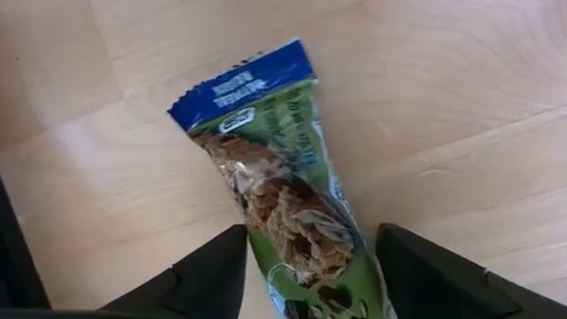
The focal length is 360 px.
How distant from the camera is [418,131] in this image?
105mm

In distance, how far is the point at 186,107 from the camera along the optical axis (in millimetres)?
88

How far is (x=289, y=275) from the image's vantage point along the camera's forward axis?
0.086m

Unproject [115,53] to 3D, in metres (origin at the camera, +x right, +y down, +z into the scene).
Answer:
(-0.051, -0.032, 0.107)

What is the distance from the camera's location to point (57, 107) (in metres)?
0.109

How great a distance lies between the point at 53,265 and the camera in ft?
0.376

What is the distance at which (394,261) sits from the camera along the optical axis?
0.092 metres

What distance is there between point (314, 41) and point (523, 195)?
0.075 m

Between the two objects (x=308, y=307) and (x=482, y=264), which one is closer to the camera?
(x=308, y=307)

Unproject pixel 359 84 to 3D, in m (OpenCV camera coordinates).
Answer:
(0.022, -0.022, 0.104)

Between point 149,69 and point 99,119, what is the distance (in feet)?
0.073

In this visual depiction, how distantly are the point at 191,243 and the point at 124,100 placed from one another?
49 mm

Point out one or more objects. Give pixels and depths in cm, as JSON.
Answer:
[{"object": "green-wrapped granola bar", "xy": [293, 222], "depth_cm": 8.5}]

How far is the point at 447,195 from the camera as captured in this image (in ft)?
0.348

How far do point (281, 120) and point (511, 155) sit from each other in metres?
0.068

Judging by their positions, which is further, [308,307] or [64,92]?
[64,92]

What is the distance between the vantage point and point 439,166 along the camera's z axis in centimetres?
10.5
